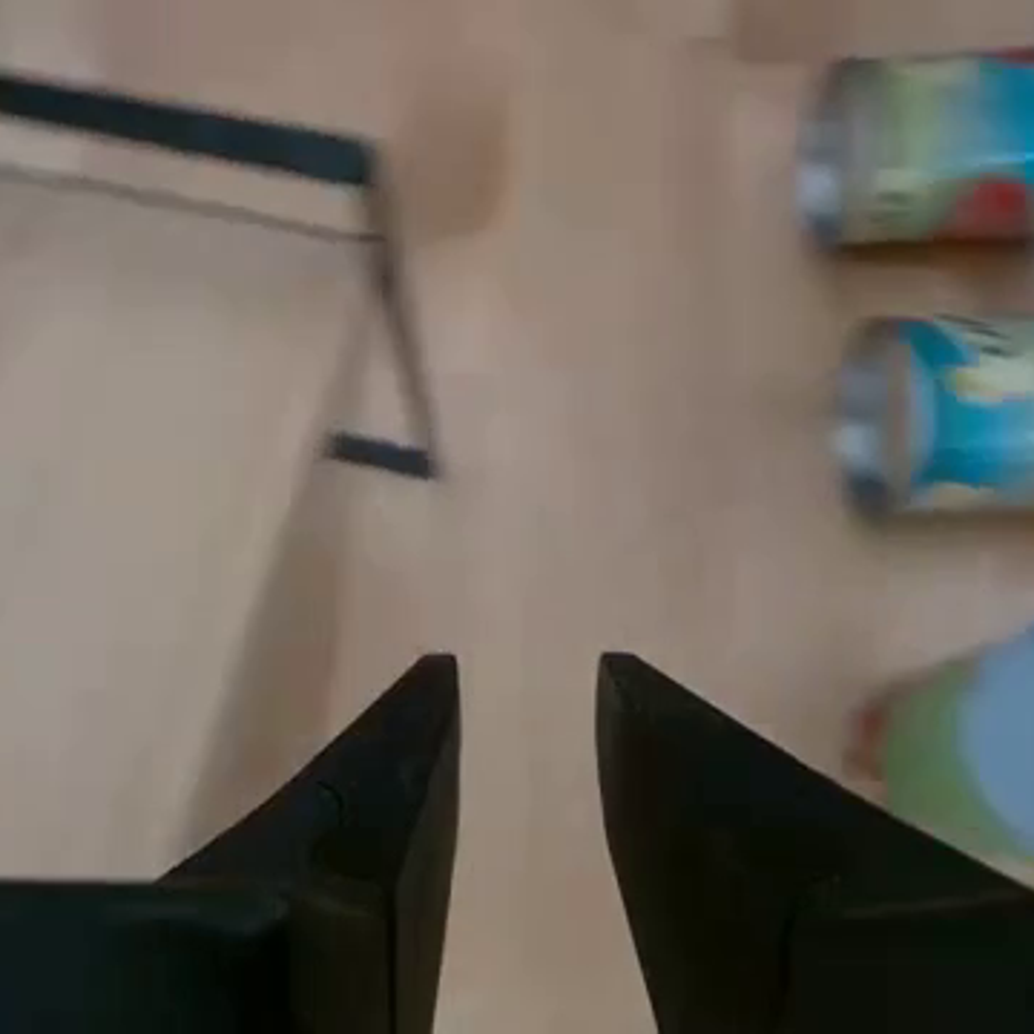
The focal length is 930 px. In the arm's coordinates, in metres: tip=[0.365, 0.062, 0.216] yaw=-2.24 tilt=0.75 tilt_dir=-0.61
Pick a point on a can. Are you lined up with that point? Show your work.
Can: at (992, 145)
Where the gripper would land if lowered vertically: (505, 841)
Gap right in the image ≈ 0.175 m
Gap up in the image ≈ 0.221 m
Image right, in the arm's axes = (cos(yaw), sin(yaw)) = (cos(-2.24), sin(-2.24)) = (-0.620, -0.784)
Image up, in the arm's axes = (-sin(yaw), cos(yaw)) = (0.784, -0.620)
Move = gap right × image right + gap up × image up = 0.175 × (-0.620, -0.784) + 0.221 × (0.784, -0.620) = (0.065, -0.274) m
Target = tip + move = (0.365, 0.062) + (0.065, -0.274) = (0.430, -0.212) m
Distance to move = √(0.065² + (-0.274)²) = 0.282 m
Lined up (within 0.02 m)? 0.282 ≥ 0.02, so no
